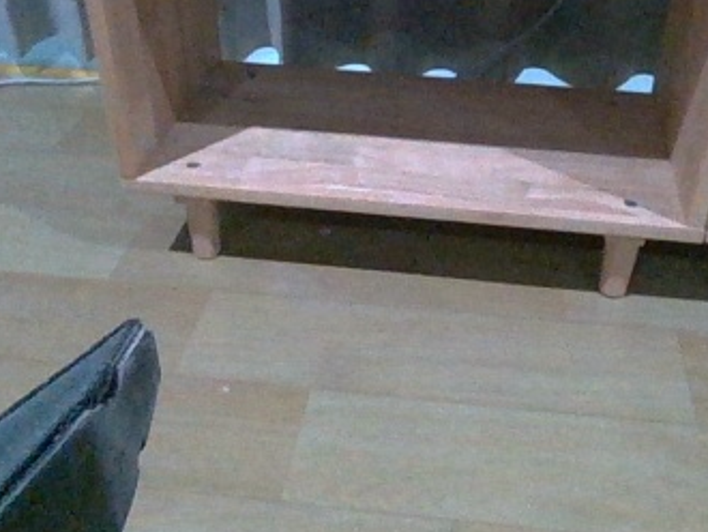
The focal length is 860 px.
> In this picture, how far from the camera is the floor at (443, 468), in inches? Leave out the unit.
30.3
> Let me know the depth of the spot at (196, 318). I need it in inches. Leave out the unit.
36.3
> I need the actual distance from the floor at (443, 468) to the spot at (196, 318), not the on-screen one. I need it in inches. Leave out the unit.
12.3
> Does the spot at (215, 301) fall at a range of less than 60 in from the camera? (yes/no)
Yes.
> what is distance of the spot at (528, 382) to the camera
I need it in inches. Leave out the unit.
33.1
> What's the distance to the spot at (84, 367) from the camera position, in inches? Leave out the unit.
3.6
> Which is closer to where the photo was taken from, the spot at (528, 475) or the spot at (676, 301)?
spot at (528, 475)
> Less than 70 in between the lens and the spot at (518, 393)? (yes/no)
Yes.
